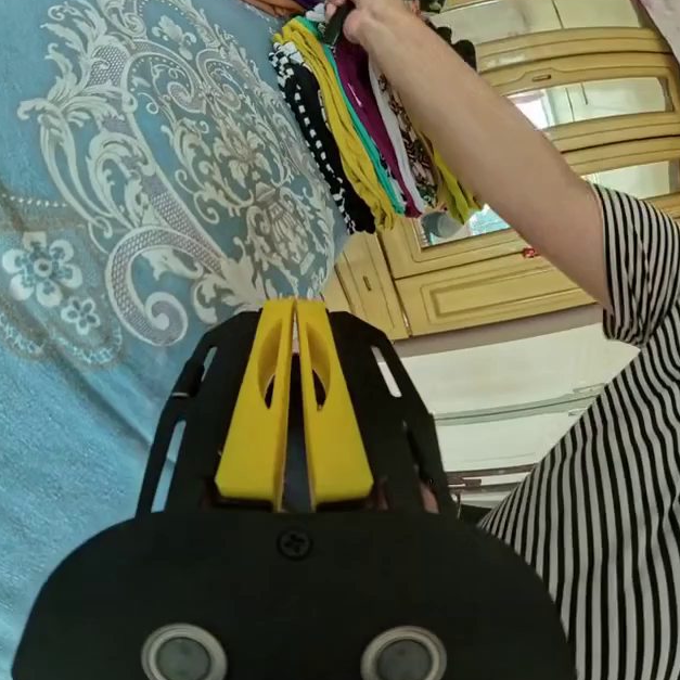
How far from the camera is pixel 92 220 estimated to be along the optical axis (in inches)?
5.79

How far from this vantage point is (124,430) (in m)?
0.150

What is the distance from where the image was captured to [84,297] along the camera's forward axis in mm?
140

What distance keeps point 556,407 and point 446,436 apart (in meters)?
0.879

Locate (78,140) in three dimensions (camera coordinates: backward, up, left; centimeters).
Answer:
(-13.2, 13.9, 17.9)

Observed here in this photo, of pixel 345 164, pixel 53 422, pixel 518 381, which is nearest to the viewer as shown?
pixel 53 422

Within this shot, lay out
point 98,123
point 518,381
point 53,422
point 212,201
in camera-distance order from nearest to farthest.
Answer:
point 53,422
point 98,123
point 212,201
point 518,381

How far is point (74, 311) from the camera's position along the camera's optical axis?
0.133 metres

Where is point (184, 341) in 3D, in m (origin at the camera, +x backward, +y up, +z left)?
(-0.207, -0.002, 0.114)

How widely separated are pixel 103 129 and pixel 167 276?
0.132 meters

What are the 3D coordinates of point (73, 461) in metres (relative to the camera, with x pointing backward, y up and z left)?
(-0.118, -0.071, 0.141)

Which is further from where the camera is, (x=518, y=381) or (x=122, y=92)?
(x=518, y=381)

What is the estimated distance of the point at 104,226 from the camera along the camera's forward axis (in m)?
0.156

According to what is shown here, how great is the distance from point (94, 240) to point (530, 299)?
2052 millimetres

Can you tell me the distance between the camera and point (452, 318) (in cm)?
195.6

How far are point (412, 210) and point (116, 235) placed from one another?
0.543 metres

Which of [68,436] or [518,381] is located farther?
[518,381]

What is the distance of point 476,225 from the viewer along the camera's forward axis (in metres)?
1.546

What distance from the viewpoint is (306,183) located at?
0.458 meters

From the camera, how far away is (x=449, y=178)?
19.76 inches

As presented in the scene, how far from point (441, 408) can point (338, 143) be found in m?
2.136

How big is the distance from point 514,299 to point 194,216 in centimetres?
193.1

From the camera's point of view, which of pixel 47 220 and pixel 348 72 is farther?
pixel 348 72
